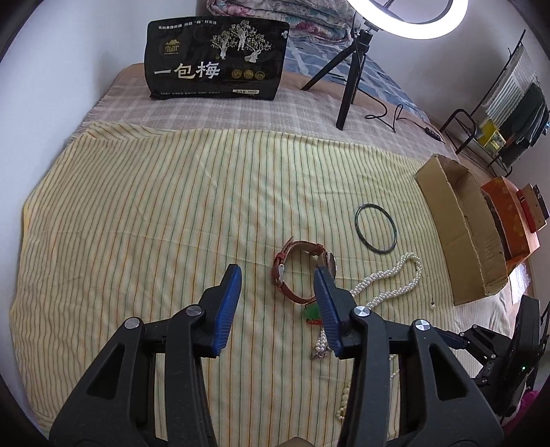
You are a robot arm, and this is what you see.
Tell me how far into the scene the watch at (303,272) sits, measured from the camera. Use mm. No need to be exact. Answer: About 202 mm
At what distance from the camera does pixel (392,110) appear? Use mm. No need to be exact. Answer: About 478 mm
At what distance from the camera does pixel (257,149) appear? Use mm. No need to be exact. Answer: About 266 mm
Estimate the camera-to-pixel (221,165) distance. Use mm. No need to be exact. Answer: About 240 mm
